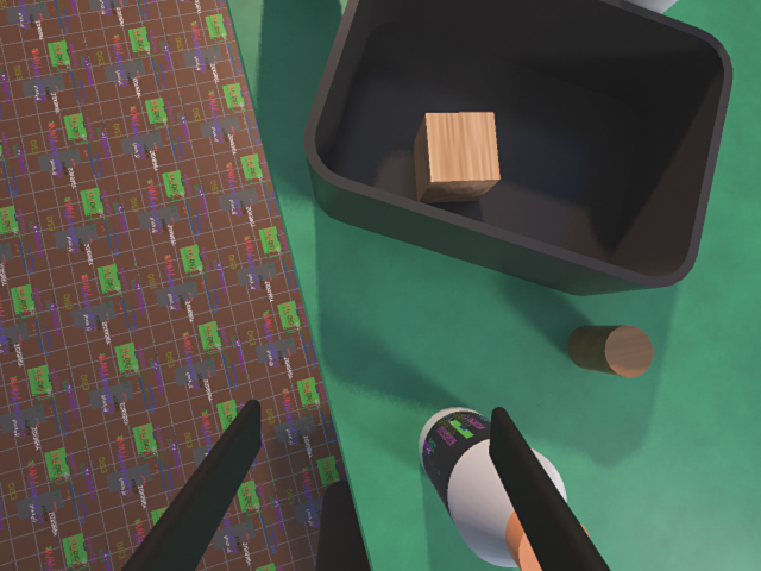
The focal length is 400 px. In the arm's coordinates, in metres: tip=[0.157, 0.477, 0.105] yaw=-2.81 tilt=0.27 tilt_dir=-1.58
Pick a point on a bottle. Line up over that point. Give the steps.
Bottle: pixel (477, 487)
Going straight down, the gripper lands at: (358, 376)
Error right in the image: about 0.052 m
Error up in the image: about -0.038 m
Image right, in the arm's axes = (cos(yaw), sin(yaw)) = (cos(-2.81), sin(-2.81)) = (-0.946, -0.326)
Image up, in the arm's axes = (-sin(yaw), cos(yaw)) = (0.326, -0.946)
Move = error right * image right + error up * image up = 0.052 * (-0.946, -0.326) + (-0.038) * (0.326, -0.946) = (-0.062, 0.019) m
Target = tip + move = (0.157, 0.477) + (-0.062, 0.019) = (0.095, 0.496) m
Distance to move = sqrt((-0.062)^2 + 0.019^2) = 0.065 m
Lined up to begin with (within 0.02 m)? 0.065 >= 0.02, so no
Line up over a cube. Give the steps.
Cube: pixel (456, 157)
Going straight down, the gripper lands at: (358, 376)
Error right in the image: about 0.056 m
Error up in the image: about 0.145 m
Image right, in the arm's axes = (cos(yaw), sin(yaw)) = (cos(-2.81), sin(-2.81)) = (-0.946, -0.326)
Image up, in the arm's axes = (-sin(yaw), cos(yaw)) = (0.326, -0.946)
Move = error right * image right + error up * image up = 0.056 * (-0.946, -0.326) + 0.145 * (0.326, -0.946) = (-0.006, -0.155) m
Target = tip + move = (0.157, 0.477) + (-0.006, -0.155) = (0.151, 0.322) m
Distance to move = sqrt((-0.006)^2 + (-0.155)^2) = 0.155 m
Lined up to begin with (within 0.02 m)? 0.155 >= 0.02, so no
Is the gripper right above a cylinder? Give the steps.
Cylinder: pixel (610, 349)
Going straight down, the gripper lands at: (358, 376)
Error right in the image: about 0.162 m
Error up in the image: about 0.025 m
Image right, in the arm's axes = (cos(yaw), sin(yaw)) = (cos(-2.81), sin(-2.81)) = (-0.946, -0.326)
Image up, in the arm's axes = (-sin(yaw), cos(yaw)) = (0.326, -0.946)
Move = error right * image right + error up * image up = 0.162 * (-0.946, -0.326) + 0.025 * (0.326, -0.946) = (-0.145, -0.076) m
Target = tip + move = (0.157, 0.477) + (-0.145, -0.076) = (0.012, 0.401) m
Distance to move = sqrt((-0.145)^2 + (-0.076)^2) = 0.164 m
Lined up (within 0.02 m)? 0.164 >= 0.02, so no
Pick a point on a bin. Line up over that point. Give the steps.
Bin: pixel (564, 125)
Going straight down, the gripper lands at: (358, 376)
Error right in the image: about 0.157 m
Error up in the image: about 0.198 m
Image right, in the arm's axes = (cos(yaw), sin(yaw)) = (cos(-2.81), sin(-2.81)) = (-0.946, -0.326)
Image up, in the arm's axes = (-sin(yaw), cos(yaw)) = (0.326, -0.946)
Move = error right * image right + error up * image up = 0.157 * (-0.946, -0.326) + 0.198 * (0.326, -0.946) = (-0.084, -0.238) m
Target = tip + move = (0.157, 0.477) + (-0.084, -0.238) = (0.073, 0.239) m
Distance to move = sqrt((-0.084)^2 + (-0.238)^2) = 0.252 m
Lined up to begin with (within 0.02 m)? 0.252 >= 0.02, so no
